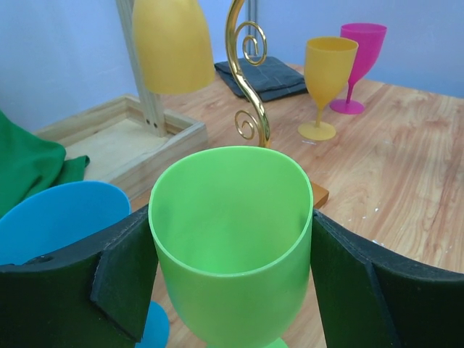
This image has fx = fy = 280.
Query: To set a sponge in the opposite half of the image from the part of the green garment at (34, 166), should the robot put it in the left or right half?
Result: Right
Query: To protect a centred gripper from the green garment at (34, 166), on which side should a bumper pad go, right or left?
Result: Left
Query: Relative to the wooden post at (152, 106), is a rightward gripper move in the camera view a move away from or toward it?
Result: Away from
